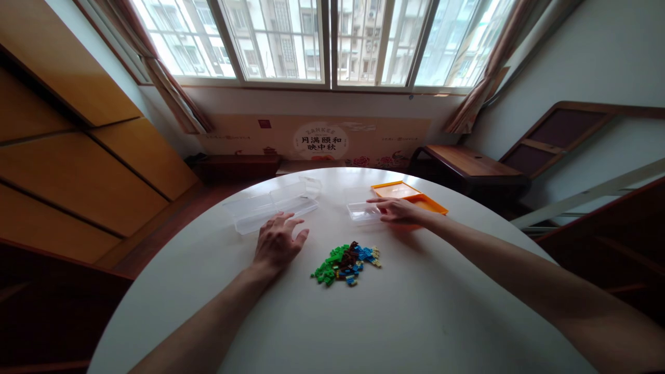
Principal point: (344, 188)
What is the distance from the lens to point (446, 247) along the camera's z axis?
13.52 inches

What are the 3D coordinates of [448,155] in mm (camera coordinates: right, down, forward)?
(974, -406, 1550)

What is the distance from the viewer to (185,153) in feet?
5.377

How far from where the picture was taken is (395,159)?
2132 millimetres

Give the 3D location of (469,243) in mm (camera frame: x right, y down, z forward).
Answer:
(201, 118, 266)

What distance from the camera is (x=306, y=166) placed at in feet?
6.423

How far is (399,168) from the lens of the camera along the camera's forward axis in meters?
2.295

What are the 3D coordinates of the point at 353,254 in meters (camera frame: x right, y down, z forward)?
(0.018, 0.175, 0.329)

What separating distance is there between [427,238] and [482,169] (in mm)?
1264

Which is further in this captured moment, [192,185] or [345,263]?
[192,185]

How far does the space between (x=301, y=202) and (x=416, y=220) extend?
0.314 meters

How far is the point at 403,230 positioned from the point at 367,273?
5.66 inches

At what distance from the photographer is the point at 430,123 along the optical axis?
1770 mm

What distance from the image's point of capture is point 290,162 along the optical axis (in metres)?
1.964

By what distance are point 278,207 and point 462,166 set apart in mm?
1424

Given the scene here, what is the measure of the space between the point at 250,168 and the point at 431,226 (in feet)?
6.218

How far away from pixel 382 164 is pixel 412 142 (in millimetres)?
483

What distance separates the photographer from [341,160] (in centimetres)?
200.7

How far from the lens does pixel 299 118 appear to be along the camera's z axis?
1.626 meters
